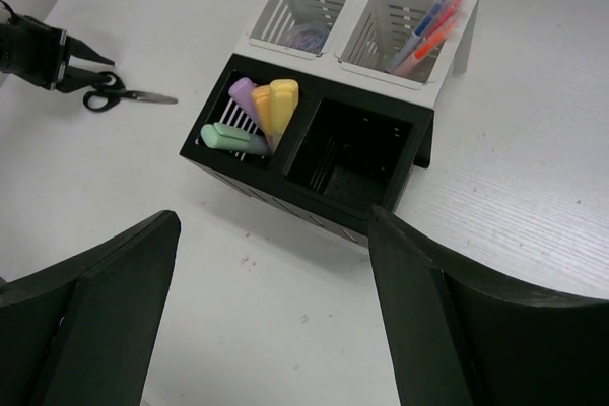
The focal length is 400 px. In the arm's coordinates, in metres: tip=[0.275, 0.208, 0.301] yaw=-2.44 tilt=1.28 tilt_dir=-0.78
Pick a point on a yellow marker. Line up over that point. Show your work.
Yellow marker: at (285, 95)
Going straight down, the gripper lands at: (366, 288)
Gap right in the image ≈ -0.033 m
Gap up in the image ≈ 0.136 m
Image right, in the arm's axes = (cos(yaw), sin(yaw)) = (cos(-2.44), sin(-2.44)) = (-0.764, -0.645)
Image up, in the arm's axes = (-sin(yaw), cos(yaw)) = (0.645, -0.764)
Move = gap right × image right + gap up × image up = -0.033 × (-0.764, -0.645) + 0.136 × (0.645, -0.764) = (0.113, -0.083) m
Target = tip + move = (0.275, 0.208) + (0.113, -0.083) = (0.388, 0.125) m
Distance to move = √(0.113² + (-0.083)²) = 0.140 m
Lined up before the move (within 0.02 m)? 0.140 ≥ 0.02, so no
